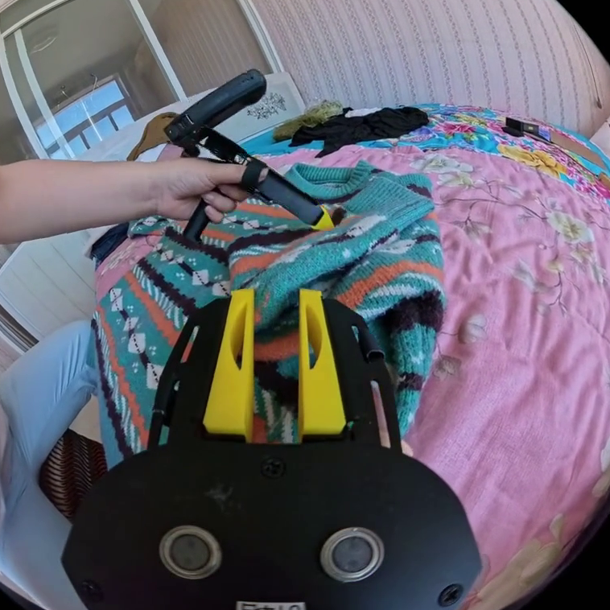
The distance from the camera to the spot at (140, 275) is 33 cm.
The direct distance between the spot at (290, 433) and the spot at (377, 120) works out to 87 cm.
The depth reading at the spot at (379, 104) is 105 cm.
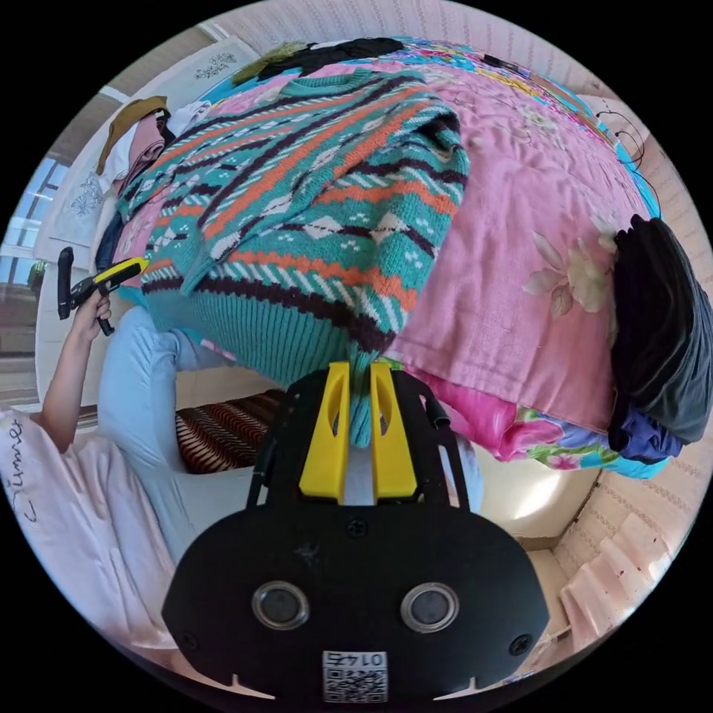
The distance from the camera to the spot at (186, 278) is 19 cm.
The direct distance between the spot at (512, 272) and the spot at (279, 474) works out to 21 cm.
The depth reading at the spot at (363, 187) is 15 cm.
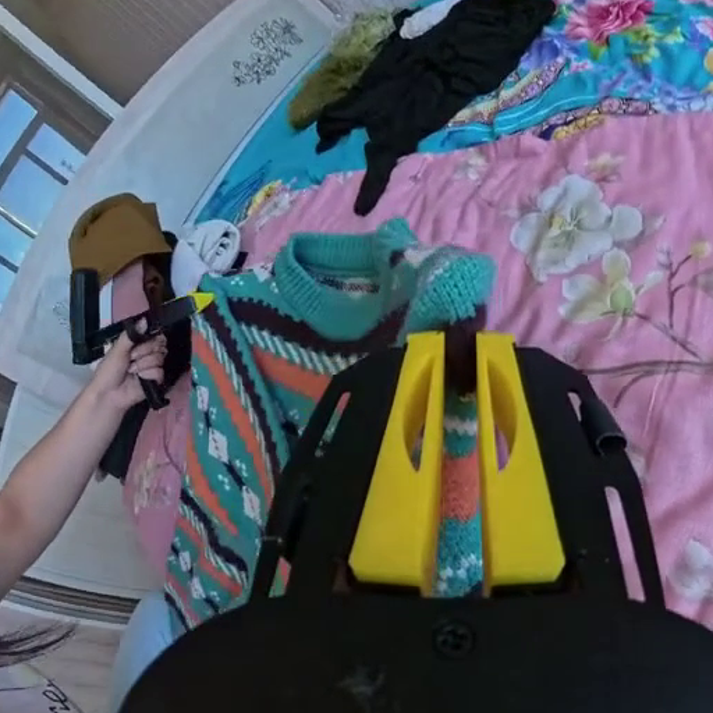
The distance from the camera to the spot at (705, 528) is 15 cm.
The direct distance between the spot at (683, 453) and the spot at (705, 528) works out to 5 cm.
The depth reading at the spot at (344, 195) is 59 cm.
